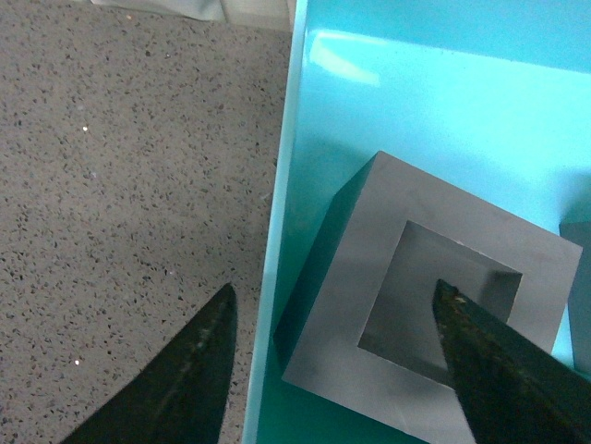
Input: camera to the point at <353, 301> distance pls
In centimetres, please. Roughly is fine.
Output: The point at <353, 301> appears at a camera distance of 13 cm.
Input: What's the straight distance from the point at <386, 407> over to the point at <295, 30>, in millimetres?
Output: Straight-line distance, the point at <386, 407> to the point at <295, 30>: 129 mm.
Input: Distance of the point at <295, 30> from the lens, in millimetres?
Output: From the viewpoint of this photo, the point at <295, 30> is 120 mm away.
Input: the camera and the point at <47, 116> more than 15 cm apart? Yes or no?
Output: yes
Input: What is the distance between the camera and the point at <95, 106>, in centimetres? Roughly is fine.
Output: From the lens, the point at <95, 106> is about 22 cm away.
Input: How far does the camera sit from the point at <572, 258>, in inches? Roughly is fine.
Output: The z-distance from the camera to the point at <572, 258> is 6 in.
